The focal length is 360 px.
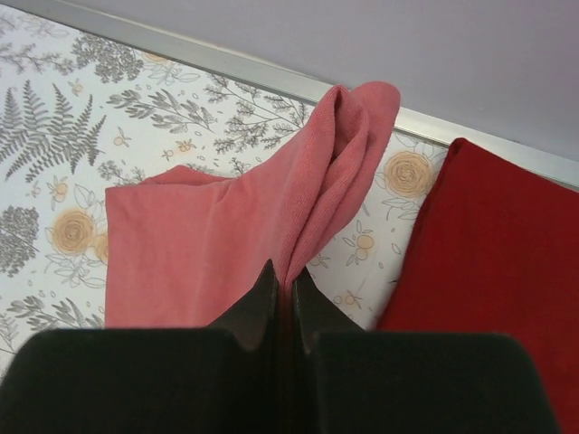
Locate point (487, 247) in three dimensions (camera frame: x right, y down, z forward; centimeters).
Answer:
(14.0, 1.9, 25.0)

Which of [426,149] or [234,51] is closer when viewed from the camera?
[426,149]

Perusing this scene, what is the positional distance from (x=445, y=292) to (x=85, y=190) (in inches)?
12.22

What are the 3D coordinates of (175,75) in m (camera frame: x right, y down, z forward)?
(-0.107, -0.135, 0.328)

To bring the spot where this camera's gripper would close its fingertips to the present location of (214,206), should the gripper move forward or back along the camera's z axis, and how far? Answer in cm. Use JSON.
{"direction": "forward", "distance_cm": 11.1}

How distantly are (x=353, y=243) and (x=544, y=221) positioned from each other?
0.441 feet

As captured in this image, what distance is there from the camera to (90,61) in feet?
1.122

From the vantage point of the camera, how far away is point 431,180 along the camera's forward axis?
11.18 inches

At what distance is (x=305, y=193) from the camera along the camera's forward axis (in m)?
0.125

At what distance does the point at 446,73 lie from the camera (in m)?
0.271

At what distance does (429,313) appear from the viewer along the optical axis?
249 mm

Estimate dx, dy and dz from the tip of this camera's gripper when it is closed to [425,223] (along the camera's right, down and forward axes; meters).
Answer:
(0.100, -0.017, 0.108)

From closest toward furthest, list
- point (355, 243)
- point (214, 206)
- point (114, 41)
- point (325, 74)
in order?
point (214, 206) → point (355, 243) → point (325, 74) → point (114, 41)

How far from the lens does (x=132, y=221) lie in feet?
0.940

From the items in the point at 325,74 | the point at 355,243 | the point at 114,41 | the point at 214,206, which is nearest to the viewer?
the point at 214,206

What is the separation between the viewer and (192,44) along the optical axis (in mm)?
339

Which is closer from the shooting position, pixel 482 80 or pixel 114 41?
pixel 482 80

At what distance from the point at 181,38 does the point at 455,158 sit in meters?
0.282

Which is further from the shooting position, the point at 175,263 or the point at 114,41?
the point at 114,41

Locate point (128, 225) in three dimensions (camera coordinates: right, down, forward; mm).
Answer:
(-131, 4, 287)

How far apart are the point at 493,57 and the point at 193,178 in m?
0.244

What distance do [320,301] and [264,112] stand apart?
0.807 feet

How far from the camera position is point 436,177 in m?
0.284

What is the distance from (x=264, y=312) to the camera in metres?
0.089

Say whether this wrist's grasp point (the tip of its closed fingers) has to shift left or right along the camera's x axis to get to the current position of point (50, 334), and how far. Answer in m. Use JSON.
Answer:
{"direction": "left", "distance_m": 0.022}

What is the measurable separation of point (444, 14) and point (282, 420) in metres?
0.275

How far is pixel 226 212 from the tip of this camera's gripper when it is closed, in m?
0.113
